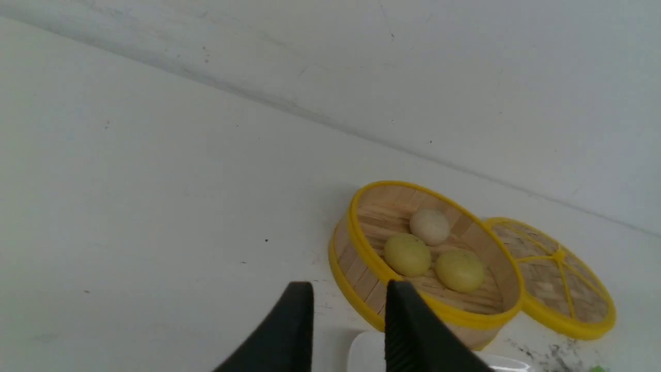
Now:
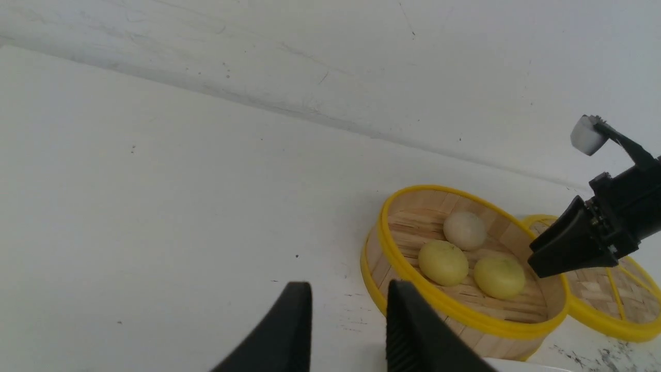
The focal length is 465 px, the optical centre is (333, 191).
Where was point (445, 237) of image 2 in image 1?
[410, 232]
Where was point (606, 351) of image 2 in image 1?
[556, 347]
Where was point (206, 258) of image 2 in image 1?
[176, 237]
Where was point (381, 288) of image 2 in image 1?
[347, 275]
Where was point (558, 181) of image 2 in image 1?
[521, 187]
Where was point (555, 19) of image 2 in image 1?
[527, 31]
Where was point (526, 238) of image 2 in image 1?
[487, 238]
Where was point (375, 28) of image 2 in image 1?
[355, 25]
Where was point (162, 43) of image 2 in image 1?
[142, 23]
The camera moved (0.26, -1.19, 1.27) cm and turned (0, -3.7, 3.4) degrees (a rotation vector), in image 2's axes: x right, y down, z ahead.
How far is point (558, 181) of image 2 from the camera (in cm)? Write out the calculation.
Match in image 1: (521, 187)
Lens distortion: small
Corrected for the turn = (521, 187) rotated by (0, 3.7, -3.4) degrees = (556, 175)
Disparity in y = 175 - 181 = -6 px, too small to triangulate
Depth by eye: about 90.5 cm
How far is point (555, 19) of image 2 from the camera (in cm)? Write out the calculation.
Match in image 1: (527, 31)
Lens distortion: small
Corrected for the turn = (527, 31) rotated by (0, 3.7, -3.4) degrees = (553, 14)
Disparity in y = 14 - 19 = -5 px, too small to triangulate
Depth by eye: about 69.8 cm
